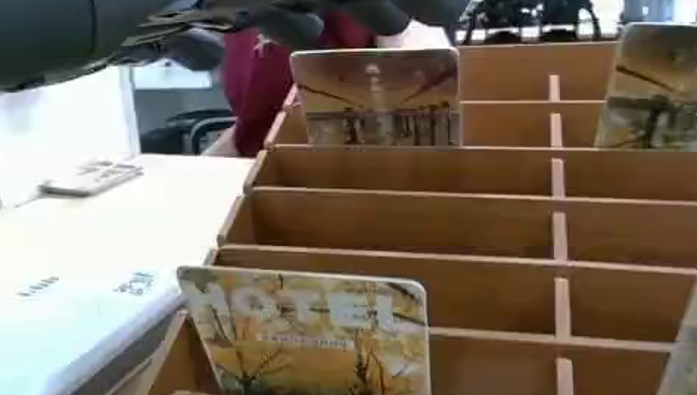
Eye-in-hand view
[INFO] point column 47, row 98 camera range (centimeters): 58.9
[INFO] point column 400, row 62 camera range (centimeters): 20.8
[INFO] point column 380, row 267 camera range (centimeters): 18.7
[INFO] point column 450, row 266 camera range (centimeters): 18.2
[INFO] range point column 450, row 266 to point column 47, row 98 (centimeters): 52.8
